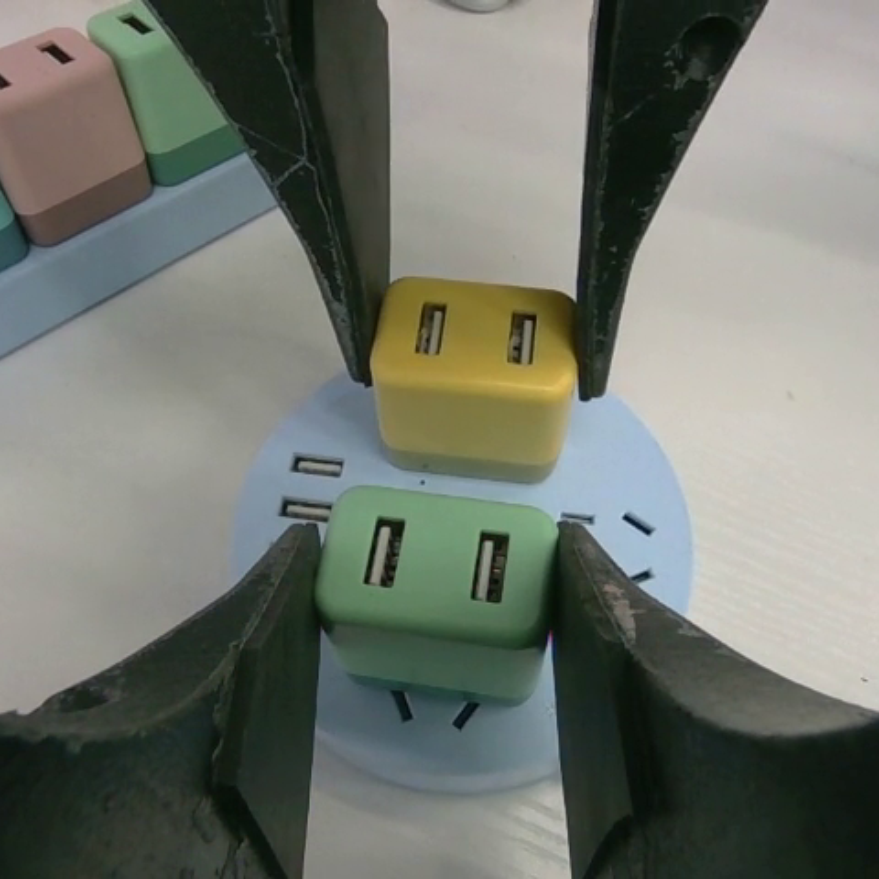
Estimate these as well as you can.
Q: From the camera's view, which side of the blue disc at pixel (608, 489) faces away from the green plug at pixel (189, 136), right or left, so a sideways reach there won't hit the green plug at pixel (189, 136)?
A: right
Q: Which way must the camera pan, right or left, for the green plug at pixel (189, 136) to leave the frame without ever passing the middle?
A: right
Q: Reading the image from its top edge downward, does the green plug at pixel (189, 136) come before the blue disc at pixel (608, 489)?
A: yes
